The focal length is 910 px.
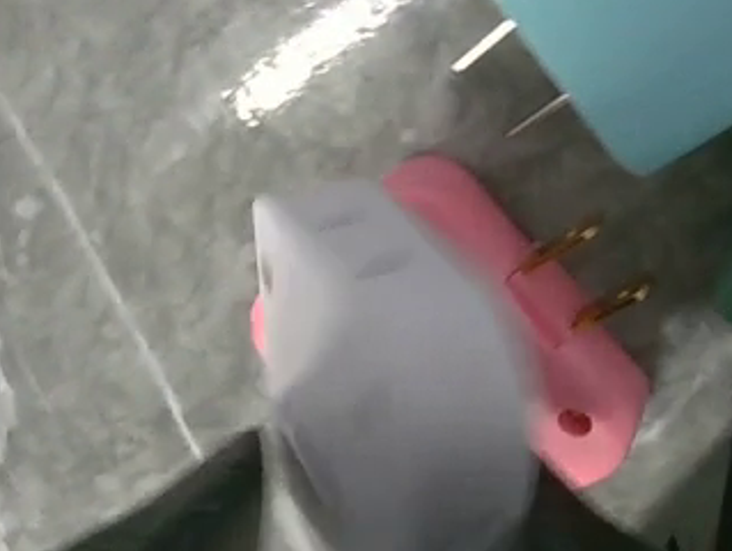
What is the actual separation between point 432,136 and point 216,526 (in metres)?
0.076

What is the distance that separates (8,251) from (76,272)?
0.066 feet

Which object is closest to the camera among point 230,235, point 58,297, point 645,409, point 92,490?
point 645,409

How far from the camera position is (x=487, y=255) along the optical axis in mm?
148

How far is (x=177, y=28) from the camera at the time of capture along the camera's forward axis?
167 millimetres

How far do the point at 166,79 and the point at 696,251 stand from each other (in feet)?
0.331

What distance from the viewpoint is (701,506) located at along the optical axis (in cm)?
14.9

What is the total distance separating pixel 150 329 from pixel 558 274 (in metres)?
0.104

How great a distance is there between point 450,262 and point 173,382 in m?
0.112

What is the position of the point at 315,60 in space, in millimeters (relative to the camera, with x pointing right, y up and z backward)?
(-8, 36, -158)

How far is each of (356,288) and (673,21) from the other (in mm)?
52

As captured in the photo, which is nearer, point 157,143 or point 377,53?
point 377,53

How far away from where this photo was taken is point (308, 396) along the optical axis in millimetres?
126

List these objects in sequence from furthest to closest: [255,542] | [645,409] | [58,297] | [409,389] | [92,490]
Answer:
[92,490] > [58,297] > [645,409] > [255,542] > [409,389]

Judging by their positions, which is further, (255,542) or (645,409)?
(645,409)

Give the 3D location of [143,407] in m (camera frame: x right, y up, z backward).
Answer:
(-0.056, -0.034, -0.229)

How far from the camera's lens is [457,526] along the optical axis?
0.386 ft

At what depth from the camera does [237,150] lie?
6.89 inches

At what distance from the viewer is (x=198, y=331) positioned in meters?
0.206

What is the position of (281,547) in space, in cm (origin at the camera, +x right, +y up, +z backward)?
(-2.2, -7.2, -23.4)

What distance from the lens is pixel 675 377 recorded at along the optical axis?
0.520 feet

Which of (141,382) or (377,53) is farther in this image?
(141,382)

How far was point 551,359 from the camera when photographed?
0.148 m
